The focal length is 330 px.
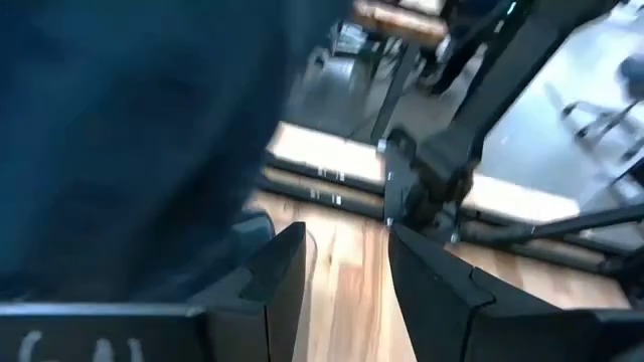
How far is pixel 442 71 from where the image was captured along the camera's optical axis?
2647mm

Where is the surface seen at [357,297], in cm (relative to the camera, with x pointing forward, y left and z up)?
(44.8, -4.6, -15.6)

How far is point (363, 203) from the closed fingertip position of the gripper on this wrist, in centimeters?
44.5

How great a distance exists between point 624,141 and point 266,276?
3.869 meters

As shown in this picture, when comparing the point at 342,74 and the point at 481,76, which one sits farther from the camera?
the point at 342,74

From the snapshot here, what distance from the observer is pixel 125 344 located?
3.6 centimetres

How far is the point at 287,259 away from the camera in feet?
0.251

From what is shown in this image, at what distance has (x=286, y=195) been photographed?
0.545 metres

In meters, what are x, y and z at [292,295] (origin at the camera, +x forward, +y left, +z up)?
(0.078, 0.008, -0.027)

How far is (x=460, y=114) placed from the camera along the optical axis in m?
0.430

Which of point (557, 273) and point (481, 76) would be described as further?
point (557, 273)

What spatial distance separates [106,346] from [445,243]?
1.812ft

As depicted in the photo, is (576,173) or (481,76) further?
(576,173)

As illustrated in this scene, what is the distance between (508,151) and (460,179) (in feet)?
7.555

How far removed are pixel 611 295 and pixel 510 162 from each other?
1.997 meters

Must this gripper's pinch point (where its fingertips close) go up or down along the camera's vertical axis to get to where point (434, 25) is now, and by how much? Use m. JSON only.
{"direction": "up", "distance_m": 0.675}

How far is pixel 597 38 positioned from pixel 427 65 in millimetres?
3622

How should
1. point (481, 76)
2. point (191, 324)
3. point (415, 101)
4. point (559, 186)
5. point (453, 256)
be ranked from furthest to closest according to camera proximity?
point (415, 101), point (559, 186), point (481, 76), point (453, 256), point (191, 324)

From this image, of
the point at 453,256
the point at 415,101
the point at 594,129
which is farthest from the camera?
the point at 594,129

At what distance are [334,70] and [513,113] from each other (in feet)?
5.341

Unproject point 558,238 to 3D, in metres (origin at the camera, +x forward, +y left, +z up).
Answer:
(0.577, -0.419, -0.098)

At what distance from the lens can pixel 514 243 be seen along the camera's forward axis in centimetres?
54.2

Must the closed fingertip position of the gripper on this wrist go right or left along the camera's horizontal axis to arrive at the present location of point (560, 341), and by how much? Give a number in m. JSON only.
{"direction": "right", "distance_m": 0.020}

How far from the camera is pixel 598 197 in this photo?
221.1cm

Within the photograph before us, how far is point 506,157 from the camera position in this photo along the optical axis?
7.713 ft

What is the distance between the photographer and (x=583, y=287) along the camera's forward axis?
537 mm

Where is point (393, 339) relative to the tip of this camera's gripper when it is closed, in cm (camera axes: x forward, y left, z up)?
(30.8, -7.9, -18.1)
